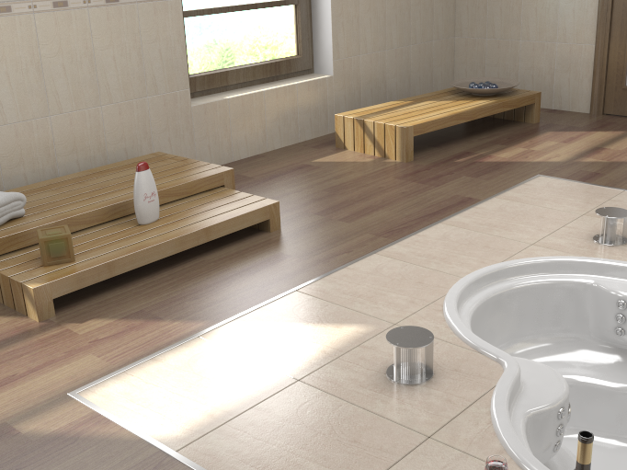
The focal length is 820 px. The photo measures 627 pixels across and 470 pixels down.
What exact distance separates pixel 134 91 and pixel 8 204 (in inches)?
50.6

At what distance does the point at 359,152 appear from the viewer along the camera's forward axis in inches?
207

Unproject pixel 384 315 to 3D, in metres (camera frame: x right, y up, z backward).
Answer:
(0.26, -0.30, -2.98)

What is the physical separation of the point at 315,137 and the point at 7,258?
2795 mm

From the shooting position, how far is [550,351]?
340cm

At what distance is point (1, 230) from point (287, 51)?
2.74 m

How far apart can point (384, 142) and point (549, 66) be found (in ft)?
6.22

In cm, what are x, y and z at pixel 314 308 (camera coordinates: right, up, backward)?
(1, -28, -306)

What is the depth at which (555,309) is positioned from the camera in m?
3.38

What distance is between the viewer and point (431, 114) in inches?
205

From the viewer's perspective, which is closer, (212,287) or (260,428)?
(260,428)

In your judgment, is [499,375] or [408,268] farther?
[408,268]

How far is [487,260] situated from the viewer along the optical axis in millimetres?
3434

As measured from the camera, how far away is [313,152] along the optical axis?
5.30 meters

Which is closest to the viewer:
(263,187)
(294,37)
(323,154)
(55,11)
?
(55,11)

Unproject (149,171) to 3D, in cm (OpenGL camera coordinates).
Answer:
(-72, 28, -360)

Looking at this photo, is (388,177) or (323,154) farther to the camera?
(323,154)

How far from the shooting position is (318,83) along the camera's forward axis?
5.59 metres

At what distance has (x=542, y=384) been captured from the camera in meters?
2.57

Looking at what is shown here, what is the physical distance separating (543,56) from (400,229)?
9.90 ft

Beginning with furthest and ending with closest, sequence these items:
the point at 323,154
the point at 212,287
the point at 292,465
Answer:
the point at 323,154
the point at 212,287
the point at 292,465

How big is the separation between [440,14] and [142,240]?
12.9 ft

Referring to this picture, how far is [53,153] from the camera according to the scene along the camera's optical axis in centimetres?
423
